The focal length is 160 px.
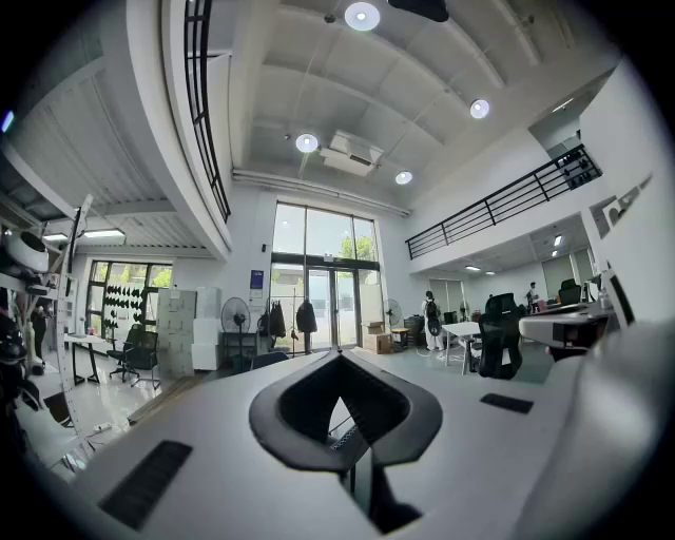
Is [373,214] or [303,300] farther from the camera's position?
[373,214]

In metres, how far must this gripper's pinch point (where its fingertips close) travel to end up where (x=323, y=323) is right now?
4.55

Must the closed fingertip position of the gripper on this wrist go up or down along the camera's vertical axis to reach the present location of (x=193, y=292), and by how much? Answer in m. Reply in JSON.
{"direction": "down", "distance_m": 0.367}

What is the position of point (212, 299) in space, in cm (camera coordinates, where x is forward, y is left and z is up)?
(282.9, 264.9, -55.8)

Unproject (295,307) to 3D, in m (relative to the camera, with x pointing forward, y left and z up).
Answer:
(4.076, 1.123, -0.923)

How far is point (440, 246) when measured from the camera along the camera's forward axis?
4.81 m

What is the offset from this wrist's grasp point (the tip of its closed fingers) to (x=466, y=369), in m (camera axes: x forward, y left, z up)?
(1.433, -1.653, -1.208)

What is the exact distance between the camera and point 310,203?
16.121 feet

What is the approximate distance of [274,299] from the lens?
390.4 cm

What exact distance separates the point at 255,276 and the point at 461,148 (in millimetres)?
7022

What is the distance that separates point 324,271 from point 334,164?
3.28 meters

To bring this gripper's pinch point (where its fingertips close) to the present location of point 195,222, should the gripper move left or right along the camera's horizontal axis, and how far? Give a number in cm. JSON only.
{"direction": "left", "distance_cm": 203.4}

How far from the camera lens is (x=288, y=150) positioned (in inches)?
159.17

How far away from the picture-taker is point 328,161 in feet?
13.56

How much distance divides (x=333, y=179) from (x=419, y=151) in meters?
3.06

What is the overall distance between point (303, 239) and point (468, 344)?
447.0cm

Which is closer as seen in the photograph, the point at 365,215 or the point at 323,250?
the point at 323,250

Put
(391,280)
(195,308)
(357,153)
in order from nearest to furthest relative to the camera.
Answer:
(195,308), (357,153), (391,280)

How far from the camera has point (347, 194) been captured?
4963 millimetres

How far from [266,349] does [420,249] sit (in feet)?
19.29

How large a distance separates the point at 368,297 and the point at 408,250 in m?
2.70

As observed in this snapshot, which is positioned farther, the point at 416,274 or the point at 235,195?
the point at 416,274

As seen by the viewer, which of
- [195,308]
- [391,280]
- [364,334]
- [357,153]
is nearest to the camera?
[195,308]

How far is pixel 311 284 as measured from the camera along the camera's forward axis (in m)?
4.54

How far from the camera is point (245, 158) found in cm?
369.4

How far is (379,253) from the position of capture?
221.17 inches

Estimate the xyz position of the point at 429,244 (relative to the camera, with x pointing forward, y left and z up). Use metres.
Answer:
(5.196, -3.253, 1.014)
